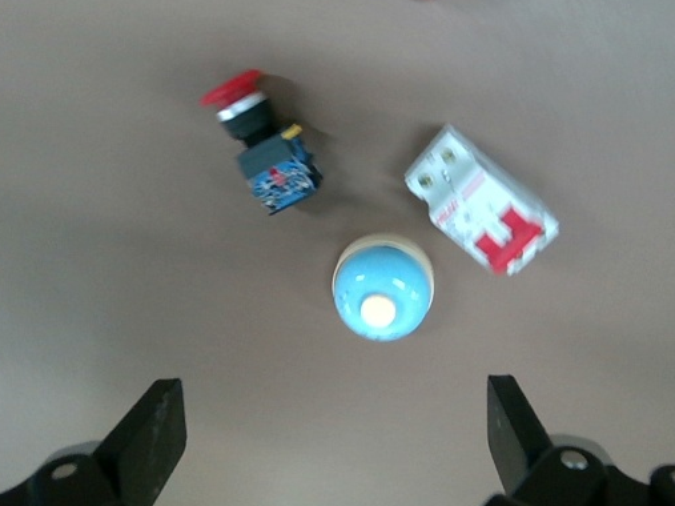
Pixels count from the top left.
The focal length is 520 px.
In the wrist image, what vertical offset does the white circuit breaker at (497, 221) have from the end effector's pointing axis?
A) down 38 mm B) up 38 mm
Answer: B
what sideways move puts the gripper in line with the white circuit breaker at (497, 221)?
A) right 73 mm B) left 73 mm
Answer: A
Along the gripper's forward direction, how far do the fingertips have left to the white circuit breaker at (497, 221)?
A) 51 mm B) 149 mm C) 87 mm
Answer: C
